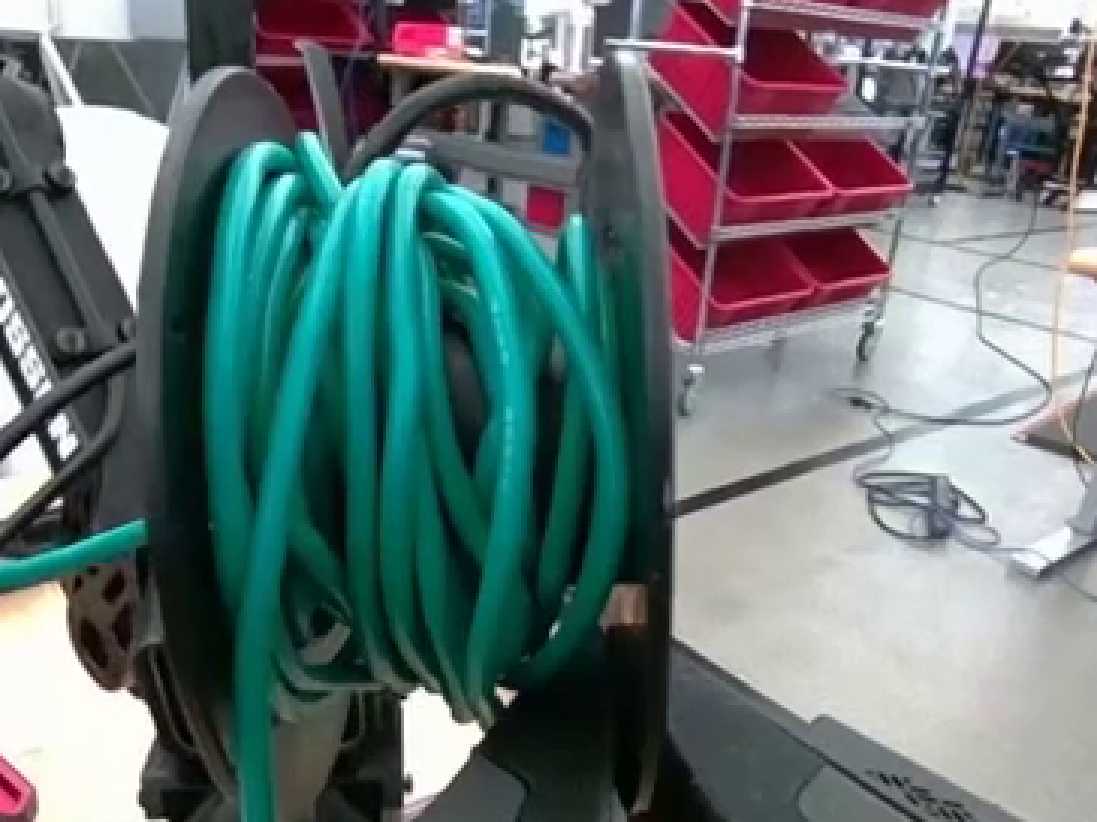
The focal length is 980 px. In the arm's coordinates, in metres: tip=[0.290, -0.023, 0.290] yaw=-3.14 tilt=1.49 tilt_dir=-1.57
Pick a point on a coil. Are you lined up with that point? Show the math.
Coil: at (417, 414)
Spot straight below the gripper: (619, 674)
Gap right in the picture ≈ -0.021 m
Gap up in the picture ≈ -0.006 m (measured in the arm's xy plane; from this camera angle, the point appears above the landing spot)
Picture right, in the arm's axes = (cos(yaw), sin(yaw)) = (cos(-3.14), sin(-3.14)) = (-1.000, -0.002)
Picture up, in the arm's axes = (-sin(yaw), cos(yaw)) = (0.002, -1.000)
Move = gap right × picture right + gap up × picture up = -0.021 × (-1.000, -0.002) + (-0.006) × (0.002, -1.000) = (0.021, 0.006) m
Target = tip + move = (0.290, -0.023) + (0.021, 0.006) = (0.311, -0.017) m
Length of the move = √(0.021² + 0.006²) = 0.022 m
Lined up (within 0.02 m)? 0.022 ≥ 0.02, so no
